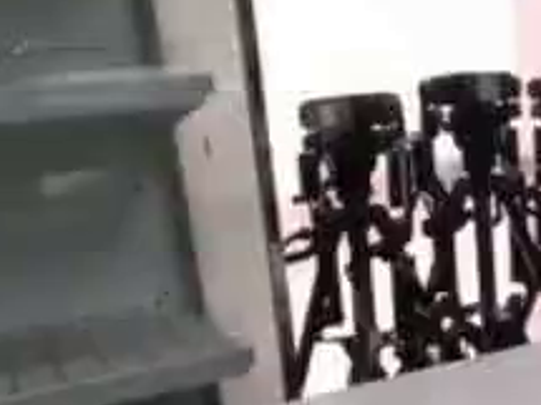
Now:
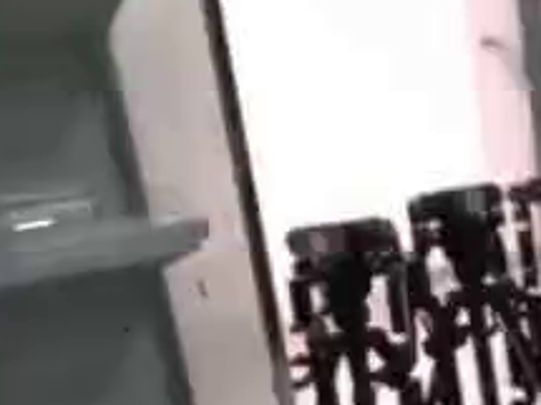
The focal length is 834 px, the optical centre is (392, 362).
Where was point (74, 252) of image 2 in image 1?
[84, 96]
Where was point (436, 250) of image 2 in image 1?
[445, 134]
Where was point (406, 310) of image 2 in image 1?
[405, 186]
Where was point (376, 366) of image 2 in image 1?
[373, 241]
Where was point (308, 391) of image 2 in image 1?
[307, 262]
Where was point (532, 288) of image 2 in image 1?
out of view
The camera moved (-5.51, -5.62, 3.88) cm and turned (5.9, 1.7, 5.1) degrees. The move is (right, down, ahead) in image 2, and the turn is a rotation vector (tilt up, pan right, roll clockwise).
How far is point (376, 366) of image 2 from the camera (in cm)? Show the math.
Match in image 1: (373, 241)
Lens distortion: small
Without the rotation = (373, 241) rotated by (-5.9, -1.7, -5.1) degrees = (342, 331)
Disparity in y = 331 − 366 = -35 px
Pixels from centre = 331 − 362 = -31 px
Depth = (focal length × move down − pixels from centre × move ahead) ÷ disparity = (834 × (-5.62) − (-31) × 3.88) ÷ (-35) = (-4687.08 − (-120.28)) ÷ (-35) = -4566.8 ÷ (-35) = 130.5 cm
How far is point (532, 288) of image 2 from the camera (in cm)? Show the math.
Match in image 1: out of view, so can't triangulate
Depth ≈ 172.0 cm
